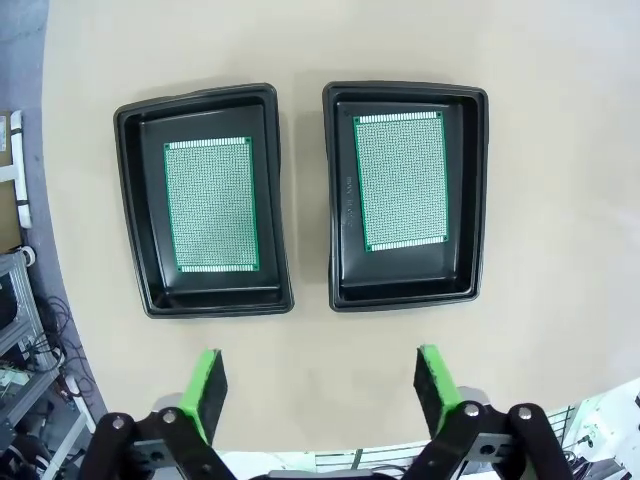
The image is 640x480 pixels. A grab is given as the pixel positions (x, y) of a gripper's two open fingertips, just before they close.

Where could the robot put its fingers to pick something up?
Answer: [[116, 216], [174, 217]]

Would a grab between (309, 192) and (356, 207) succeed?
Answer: Yes

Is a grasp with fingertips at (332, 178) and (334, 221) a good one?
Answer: No

